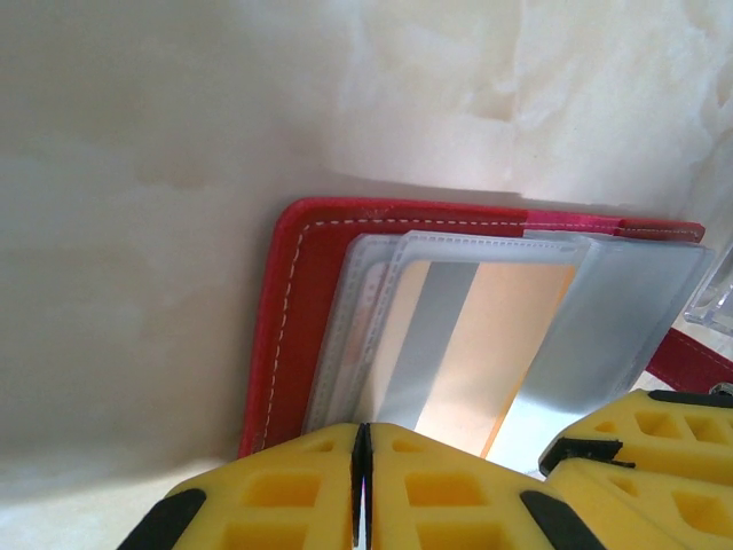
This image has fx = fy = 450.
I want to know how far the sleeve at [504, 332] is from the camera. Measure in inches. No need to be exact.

4

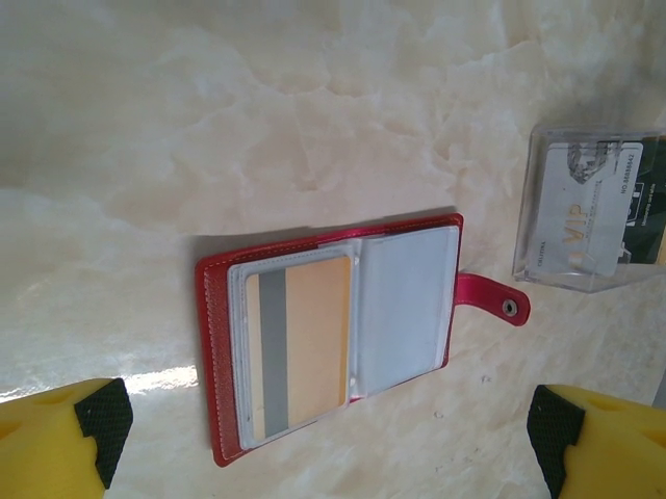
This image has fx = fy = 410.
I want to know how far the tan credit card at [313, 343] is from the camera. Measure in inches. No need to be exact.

8

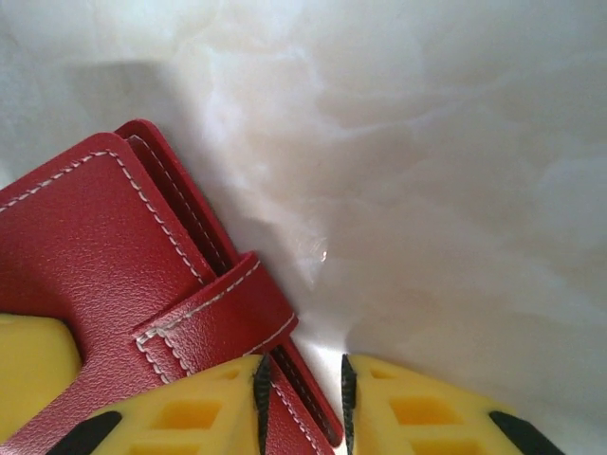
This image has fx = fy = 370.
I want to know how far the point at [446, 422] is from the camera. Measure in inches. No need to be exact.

3

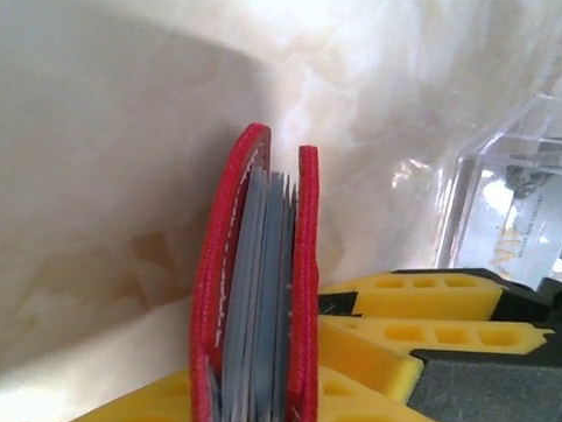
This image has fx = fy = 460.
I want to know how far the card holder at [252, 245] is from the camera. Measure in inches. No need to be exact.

3

